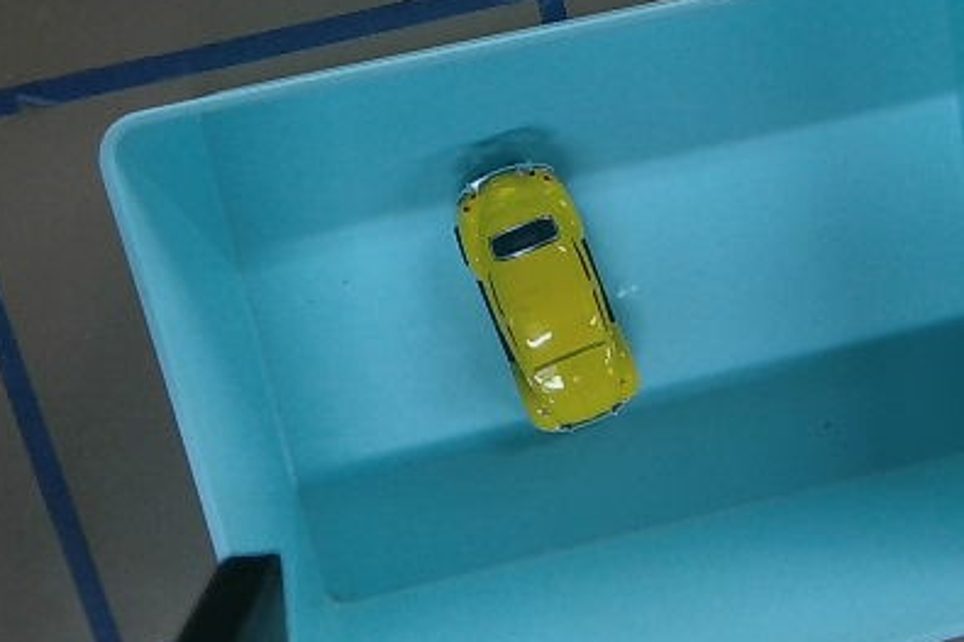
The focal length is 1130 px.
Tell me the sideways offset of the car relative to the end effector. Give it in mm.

left 18

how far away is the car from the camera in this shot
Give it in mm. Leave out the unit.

423

